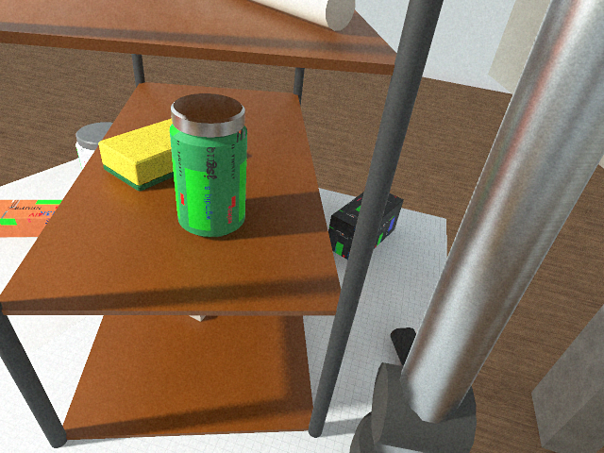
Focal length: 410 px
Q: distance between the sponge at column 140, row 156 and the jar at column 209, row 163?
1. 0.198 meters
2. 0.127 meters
2. 0.127 meters
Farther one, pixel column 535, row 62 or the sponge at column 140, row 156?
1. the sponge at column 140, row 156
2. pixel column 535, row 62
1. the sponge at column 140, row 156
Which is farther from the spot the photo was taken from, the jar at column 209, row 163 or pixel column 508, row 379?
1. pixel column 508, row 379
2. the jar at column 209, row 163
1. pixel column 508, row 379
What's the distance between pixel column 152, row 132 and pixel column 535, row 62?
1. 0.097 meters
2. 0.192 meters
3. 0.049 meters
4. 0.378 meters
4. 0.378 meters
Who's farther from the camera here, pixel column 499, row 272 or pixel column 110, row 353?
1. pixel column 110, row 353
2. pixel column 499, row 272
1. pixel column 110, row 353
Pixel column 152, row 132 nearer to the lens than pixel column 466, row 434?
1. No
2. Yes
1. No
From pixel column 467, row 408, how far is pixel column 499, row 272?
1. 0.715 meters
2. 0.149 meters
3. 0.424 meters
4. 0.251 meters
2. 0.149 meters
